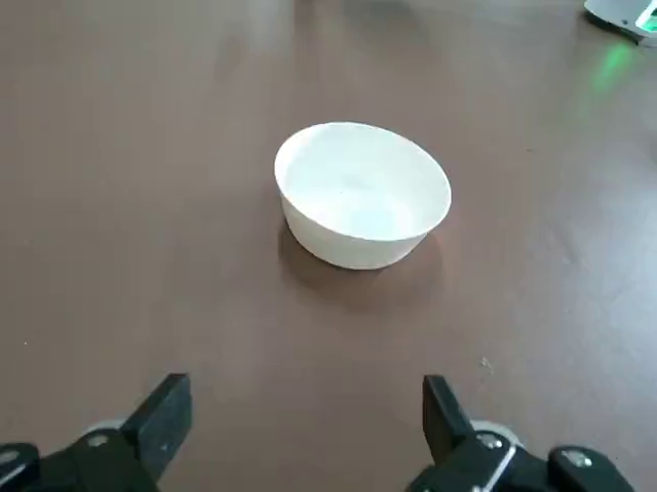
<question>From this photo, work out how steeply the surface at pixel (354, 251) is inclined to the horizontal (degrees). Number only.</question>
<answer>78</answer>
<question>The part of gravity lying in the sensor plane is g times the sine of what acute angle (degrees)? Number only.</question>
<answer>41</answer>
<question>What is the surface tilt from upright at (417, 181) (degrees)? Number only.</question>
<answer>22</answer>
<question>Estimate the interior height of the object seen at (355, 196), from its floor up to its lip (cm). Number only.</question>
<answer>4.2</answer>
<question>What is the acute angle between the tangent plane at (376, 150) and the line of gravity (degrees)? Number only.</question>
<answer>29</answer>
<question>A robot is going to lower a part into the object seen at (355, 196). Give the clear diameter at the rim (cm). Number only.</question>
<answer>11.4</answer>
